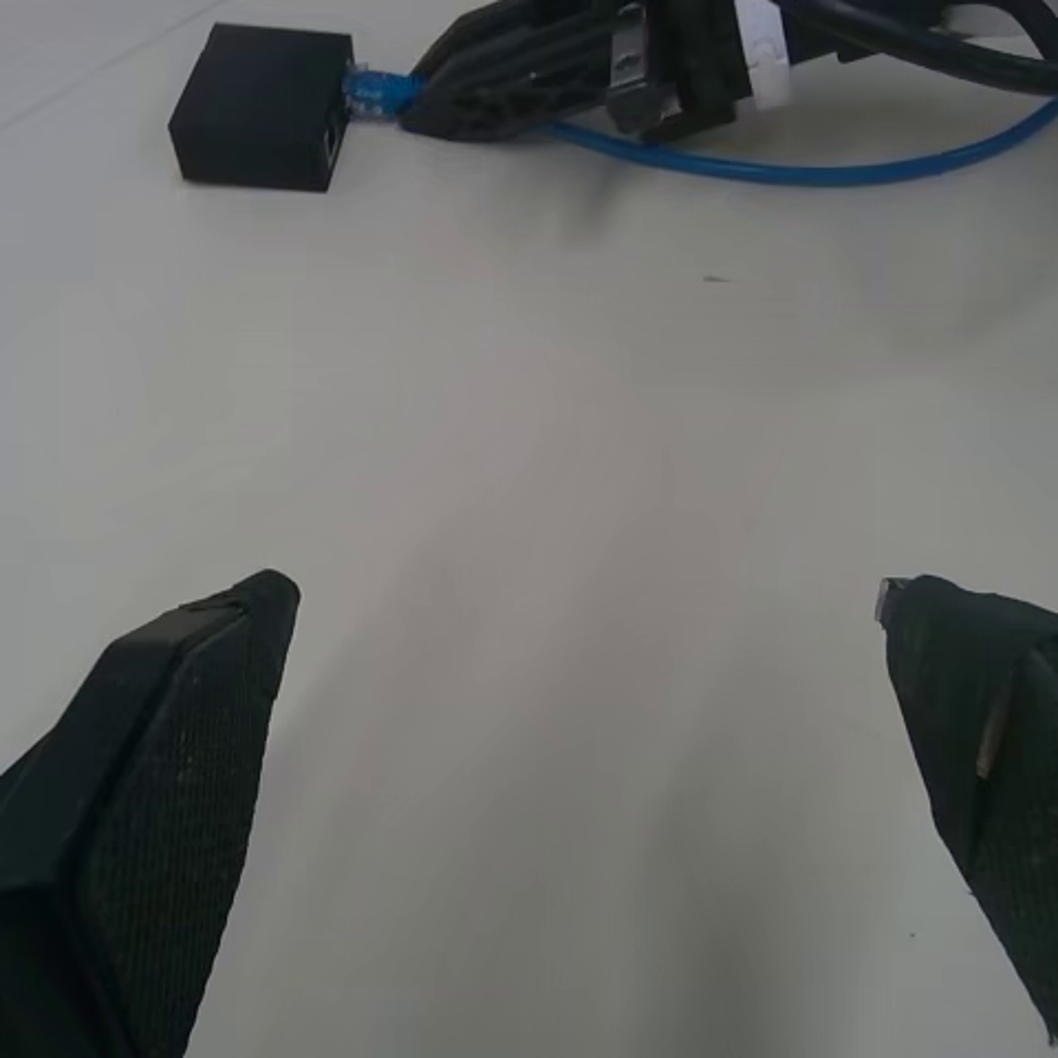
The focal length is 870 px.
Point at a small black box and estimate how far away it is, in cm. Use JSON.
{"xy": [261, 111], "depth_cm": 24.7}
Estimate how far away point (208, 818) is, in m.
0.076
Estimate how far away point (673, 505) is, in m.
0.189
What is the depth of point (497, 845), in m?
0.145
